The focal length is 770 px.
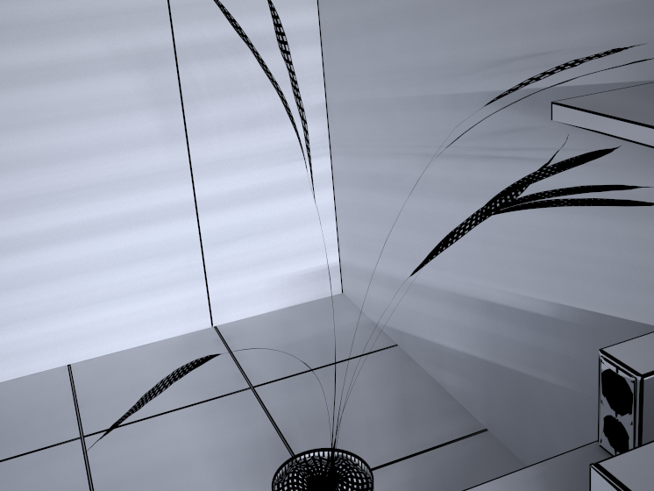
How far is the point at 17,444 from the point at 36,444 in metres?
0.07

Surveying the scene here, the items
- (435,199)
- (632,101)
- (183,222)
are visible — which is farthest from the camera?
(183,222)

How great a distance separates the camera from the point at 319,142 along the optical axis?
10.6ft

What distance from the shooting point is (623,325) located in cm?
182

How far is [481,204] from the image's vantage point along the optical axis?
226 cm

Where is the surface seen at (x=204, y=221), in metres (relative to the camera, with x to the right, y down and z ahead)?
(-0.50, -0.10, 3.16)

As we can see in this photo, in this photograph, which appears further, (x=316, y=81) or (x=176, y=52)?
(x=316, y=81)

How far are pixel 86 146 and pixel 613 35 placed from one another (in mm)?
1972

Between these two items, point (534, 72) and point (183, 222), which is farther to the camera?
point (183, 222)

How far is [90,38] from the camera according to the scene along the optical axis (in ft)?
9.01

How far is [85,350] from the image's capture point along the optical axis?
10.3 ft

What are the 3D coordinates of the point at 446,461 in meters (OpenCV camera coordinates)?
(0.36, 0.64, 2.43)

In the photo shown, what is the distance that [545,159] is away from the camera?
1931 millimetres

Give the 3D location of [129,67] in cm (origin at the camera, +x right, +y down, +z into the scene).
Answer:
(-74, -67, 283)

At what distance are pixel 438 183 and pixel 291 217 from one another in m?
0.98

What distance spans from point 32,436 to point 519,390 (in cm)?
162

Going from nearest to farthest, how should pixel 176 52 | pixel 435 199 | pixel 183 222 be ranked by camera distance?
pixel 435 199 < pixel 176 52 < pixel 183 222

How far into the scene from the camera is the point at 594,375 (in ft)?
6.47

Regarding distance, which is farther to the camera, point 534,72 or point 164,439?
point 164,439

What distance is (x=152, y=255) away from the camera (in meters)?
3.12

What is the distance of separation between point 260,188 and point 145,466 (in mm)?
1195

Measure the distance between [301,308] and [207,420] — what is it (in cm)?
83

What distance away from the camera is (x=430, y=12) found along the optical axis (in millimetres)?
2260
